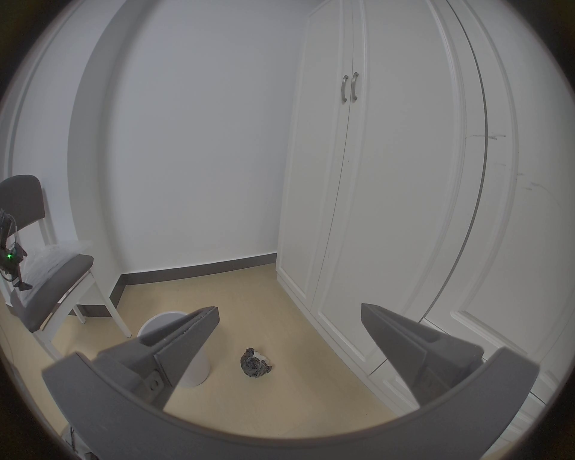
Pixel (271,205) sits 1076mm from the camera.
The distance between the lens and pixel (330,246) is 575mm.
In this image, the depth of pixel (165,138) is roughly 596mm.
By my estimate, pixel (249,249) is 1120mm from the camera.
In this photo, of pixel (408,180) and pixel (263,371), the one closer to the camera is pixel (408,180).
The range from the camera to pixel (370,193) is 411mm.
